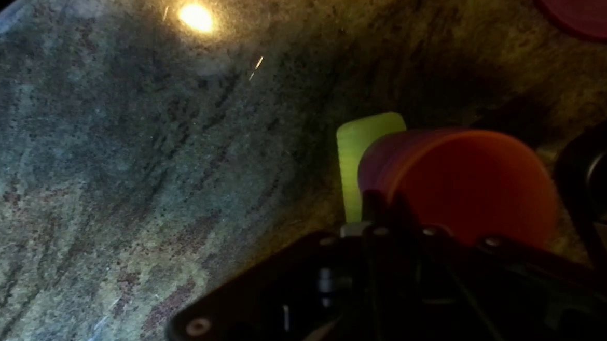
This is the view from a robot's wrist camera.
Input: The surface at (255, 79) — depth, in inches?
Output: ~14.0 in.
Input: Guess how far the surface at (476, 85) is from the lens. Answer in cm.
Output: ~36.6 cm.
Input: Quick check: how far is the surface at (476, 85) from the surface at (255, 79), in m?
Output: ~0.212 m.
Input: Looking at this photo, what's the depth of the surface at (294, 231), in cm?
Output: ~39.7 cm.
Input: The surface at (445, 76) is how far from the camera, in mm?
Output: ~363 mm.
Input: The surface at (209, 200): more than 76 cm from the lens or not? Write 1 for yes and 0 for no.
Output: 0
